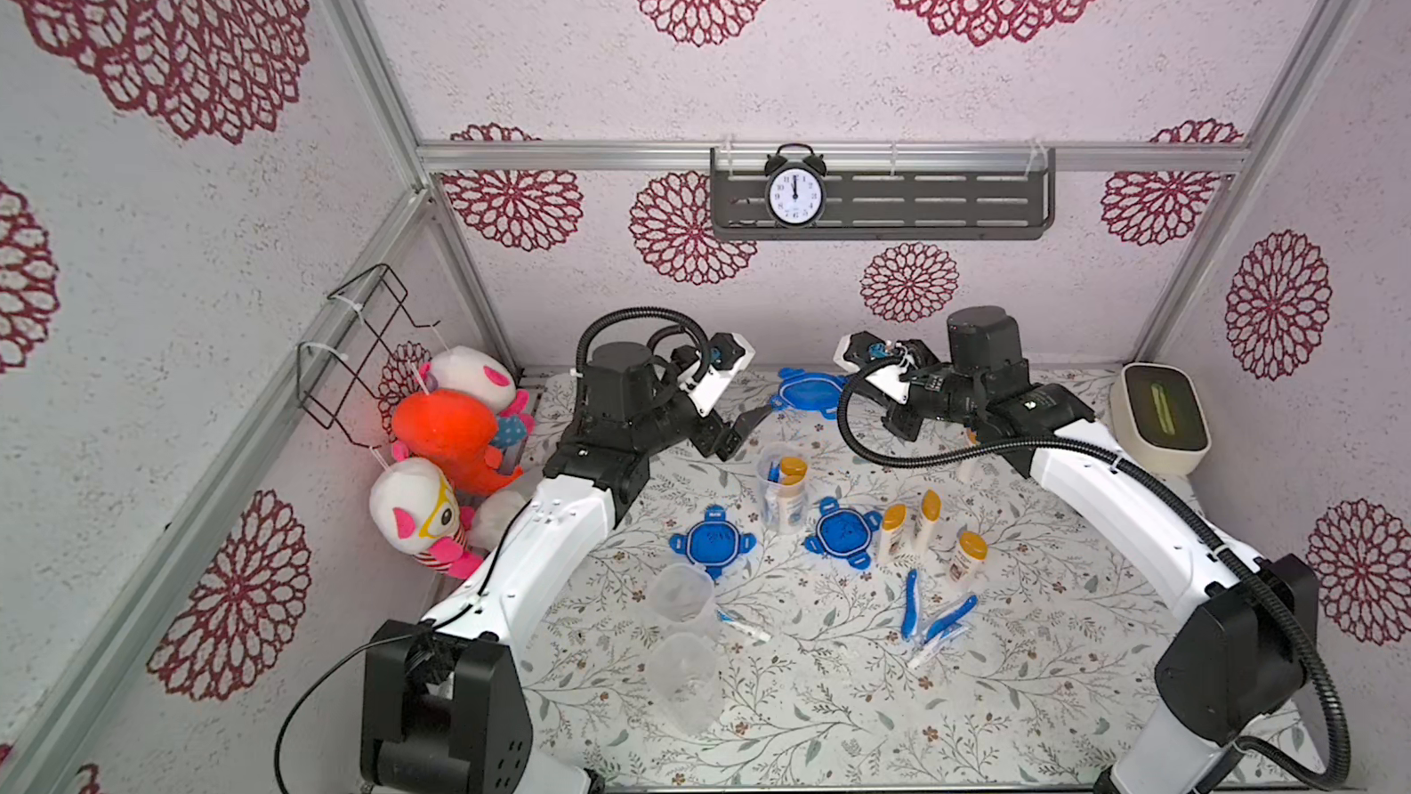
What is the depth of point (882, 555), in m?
0.97
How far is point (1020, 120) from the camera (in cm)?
93.1
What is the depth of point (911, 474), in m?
1.09
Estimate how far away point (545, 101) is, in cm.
90.3
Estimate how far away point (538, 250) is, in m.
1.08
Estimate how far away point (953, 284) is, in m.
1.16
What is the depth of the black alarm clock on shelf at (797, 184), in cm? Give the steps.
Real span ≈ 12.2 cm
Edge pixels: (797, 141), (797, 227)
Apparent span = 227 − 141 = 86 px
Focal length ≈ 660 px
Distance = focal length × real span / apparent span = 660 × 12.2 / 86 = 93.6 cm
